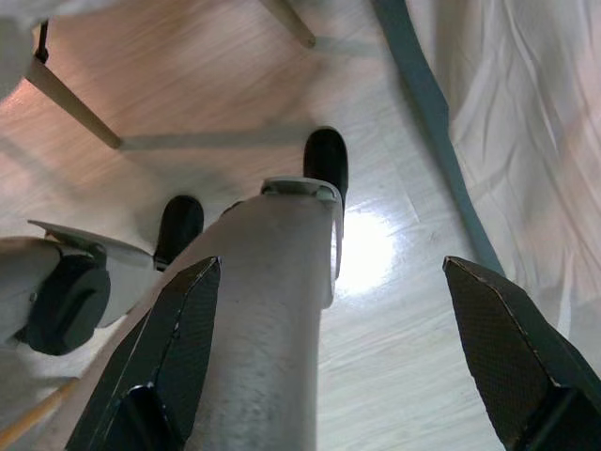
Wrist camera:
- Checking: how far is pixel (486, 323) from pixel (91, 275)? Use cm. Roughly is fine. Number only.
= 34
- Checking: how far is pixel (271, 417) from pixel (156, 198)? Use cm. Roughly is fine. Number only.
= 57
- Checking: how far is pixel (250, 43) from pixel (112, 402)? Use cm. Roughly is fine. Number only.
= 60
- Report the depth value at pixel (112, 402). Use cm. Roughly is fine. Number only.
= 6
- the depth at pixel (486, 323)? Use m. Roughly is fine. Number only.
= 0.09
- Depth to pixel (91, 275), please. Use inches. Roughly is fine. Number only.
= 13
